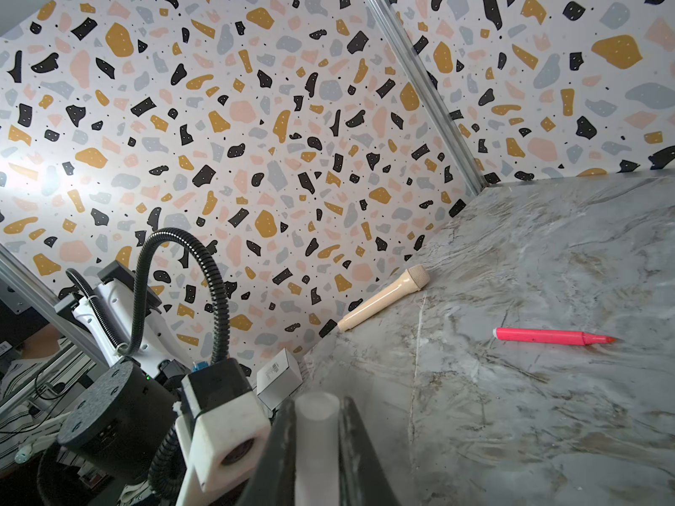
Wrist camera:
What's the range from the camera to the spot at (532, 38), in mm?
523
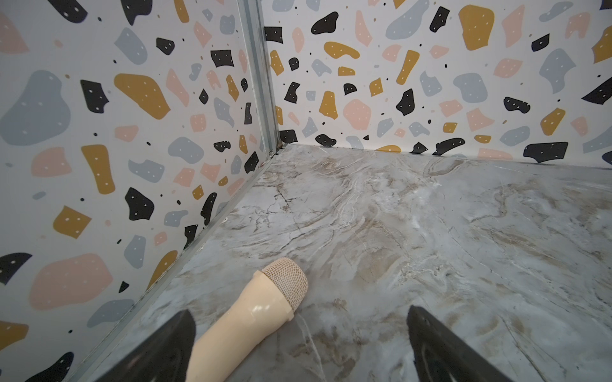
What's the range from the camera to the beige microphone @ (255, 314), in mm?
168
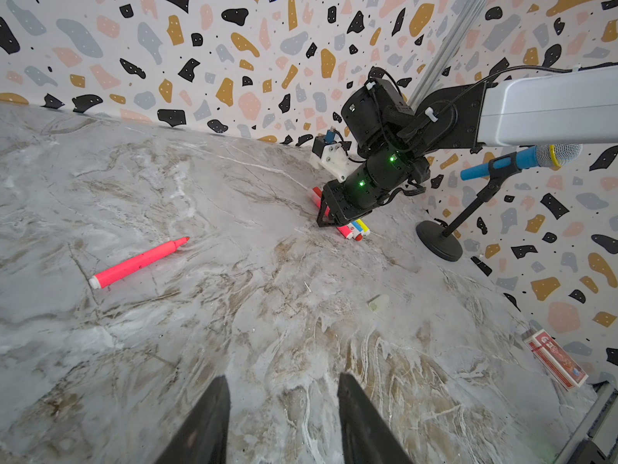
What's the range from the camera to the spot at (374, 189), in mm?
390
